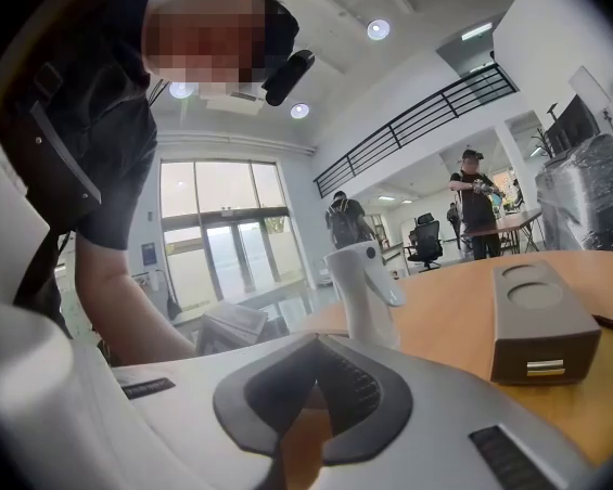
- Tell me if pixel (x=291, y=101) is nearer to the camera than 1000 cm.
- yes
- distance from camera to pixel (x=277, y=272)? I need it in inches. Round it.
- approximately 226 in
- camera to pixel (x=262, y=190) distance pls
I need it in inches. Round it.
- approximately 240 in
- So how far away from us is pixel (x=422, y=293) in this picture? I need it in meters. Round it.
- approximately 0.51 m
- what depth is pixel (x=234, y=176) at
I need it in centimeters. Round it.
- approximately 555 cm
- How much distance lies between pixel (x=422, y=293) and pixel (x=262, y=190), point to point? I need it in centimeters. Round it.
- approximately 641 cm
